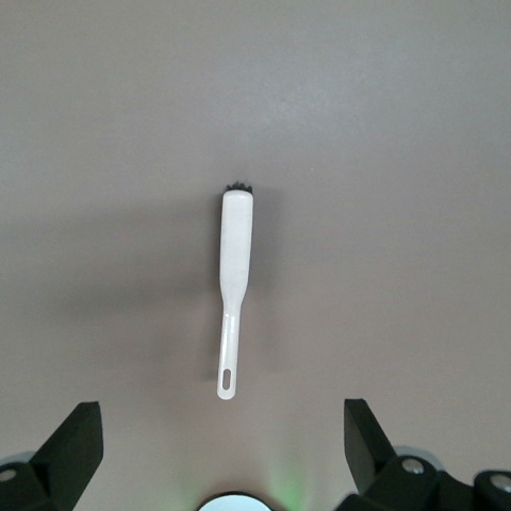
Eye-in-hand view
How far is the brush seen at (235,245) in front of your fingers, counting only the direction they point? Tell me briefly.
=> Still 36.9 cm.
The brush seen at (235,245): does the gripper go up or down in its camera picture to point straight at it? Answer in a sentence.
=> Camera frame says up.
